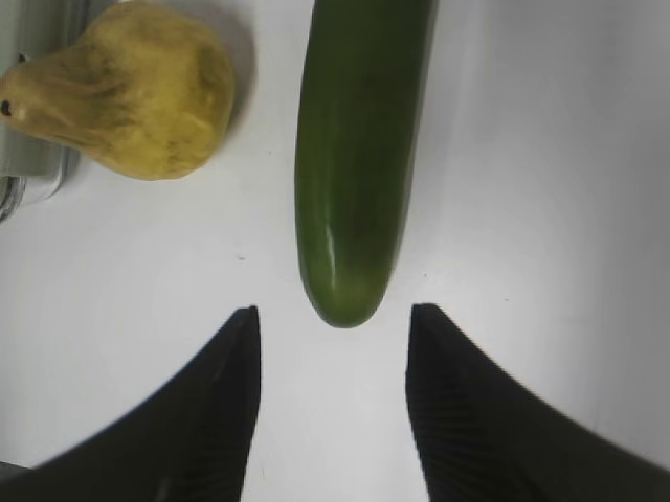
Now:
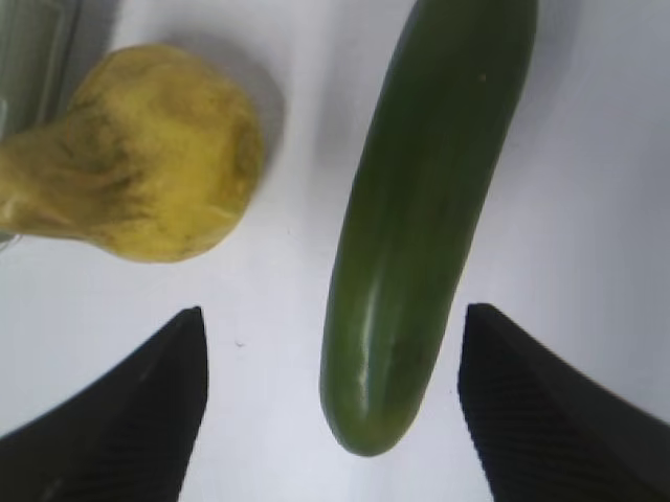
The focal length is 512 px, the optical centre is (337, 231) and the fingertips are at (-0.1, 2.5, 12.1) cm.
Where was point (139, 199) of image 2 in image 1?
[124, 106]
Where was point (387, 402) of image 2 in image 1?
[354, 268]
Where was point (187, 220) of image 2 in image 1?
[167, 125]
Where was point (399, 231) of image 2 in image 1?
[342, 112]
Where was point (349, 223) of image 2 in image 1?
[301, 117]
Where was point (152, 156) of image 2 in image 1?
[131, 71]
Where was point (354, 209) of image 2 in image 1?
[303, 105]
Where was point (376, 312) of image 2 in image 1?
[332, 186]
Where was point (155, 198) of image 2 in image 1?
[137, 105]
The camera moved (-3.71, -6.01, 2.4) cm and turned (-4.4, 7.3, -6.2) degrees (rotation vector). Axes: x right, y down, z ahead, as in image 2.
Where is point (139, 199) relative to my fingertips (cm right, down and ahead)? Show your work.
In image 1: (124, 106)
Lens distortion: small
With the camera's turn undone = (124, 106) rotated by (4.4, -7.3, 6.2) degrees = (55, 26)
Shift in y = 26 - 199 = -173 px
Pixels from centre = 26 - 231 = -205 px
Depth = (focal length * move down - pixels from centre * move ahead) / shift = (512 * (-6.01) - (-205) * 2.4) / (-173) = (-3077.12 - (-492)) / (-173) = -2585.12 / (-173) = 14.9 cm
Right of the camera = (x - centre x) * depth / focal length = (139 - 337) * 14.9 / 512 = -5.8 cm
Down from the camera = (y - centre y) * depth / focal length = (199 - 231) * 14.9 / 512 = -0.9 cm
Offset = (right, down, depth) - fingertips = (-5.8, -0.9, 14.9) - (-0.1, 2.5, 12.1) = (-5.7, -3.4, 2.8) cm
Between the fingers? no
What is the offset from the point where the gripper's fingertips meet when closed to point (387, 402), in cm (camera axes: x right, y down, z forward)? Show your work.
In image 1: (354, 268)
Lens distortion: small
With the camera's turn undone = (354, 268) rotated by (4.4, -7.3, 6.2) degrees = (287, 227)
Shift in y = 227 - 402 = -175 px
Pixels from centre = 227 - 231 = -4 px
Depth = (focal length * move down - pixels from centre * move ahead) / shift = (512 * (-6.01) - (-4) * 2.4) / (-175) = (-3077.12 - (-9.6)) / (-175) = -3067.52 / (-175) = 17.5 cm
Right of the camera = (x - centre x) * depth / focal length = (387 - 337) * 17.5 / 512 = 1.7 cm
Down from the camera = (y - centre y) * depth / focal length = (402 - 231) * 17.5 / 512 = 5.8 cm
Offset = (right, down, depth) - fingertips = (1.7, 5.8, 17.5) - (-0.1, 2.5, 12.1) = (1.8, 3.3, 5.4) cm
Between the fingers? no
